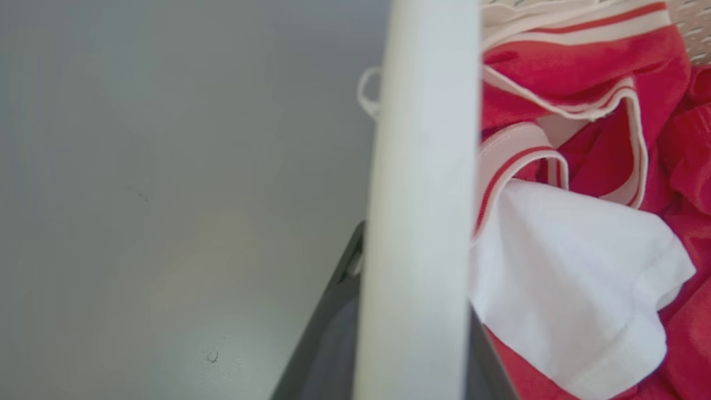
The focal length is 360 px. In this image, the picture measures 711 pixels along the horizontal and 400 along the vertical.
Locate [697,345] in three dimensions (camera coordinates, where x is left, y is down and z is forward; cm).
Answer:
(-12.6, 5.4, 11.7)

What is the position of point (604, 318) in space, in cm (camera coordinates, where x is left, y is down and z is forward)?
(-8.2, 3.9, 10.9)

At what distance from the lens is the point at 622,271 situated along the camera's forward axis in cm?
11.8

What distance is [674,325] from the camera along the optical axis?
12.4 centimetres

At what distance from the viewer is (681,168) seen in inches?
5.24

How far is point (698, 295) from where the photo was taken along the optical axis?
0.122 meters

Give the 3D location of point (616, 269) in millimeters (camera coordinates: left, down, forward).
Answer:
(-92, 24, 118)

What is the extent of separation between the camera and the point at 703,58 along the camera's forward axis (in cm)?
14.7

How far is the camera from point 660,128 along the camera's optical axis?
0.138 metres

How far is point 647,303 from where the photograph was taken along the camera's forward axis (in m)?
0.116

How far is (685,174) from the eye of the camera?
132 millimetres

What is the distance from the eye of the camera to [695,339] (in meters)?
0.117
